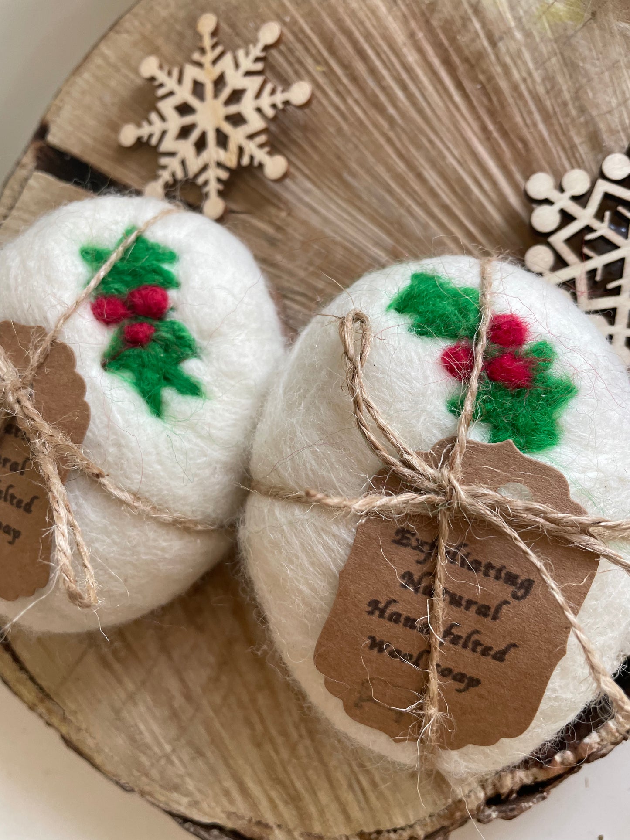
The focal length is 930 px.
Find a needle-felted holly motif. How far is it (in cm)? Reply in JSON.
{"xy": [504, 368], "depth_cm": 15.1}
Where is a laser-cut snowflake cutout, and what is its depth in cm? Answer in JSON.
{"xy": [212, 115], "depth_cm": 20.5}
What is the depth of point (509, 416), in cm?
15.0
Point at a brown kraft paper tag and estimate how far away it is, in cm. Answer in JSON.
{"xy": [476, 612], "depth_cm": 14.4}
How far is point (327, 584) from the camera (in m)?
0.151
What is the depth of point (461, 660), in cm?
14.5
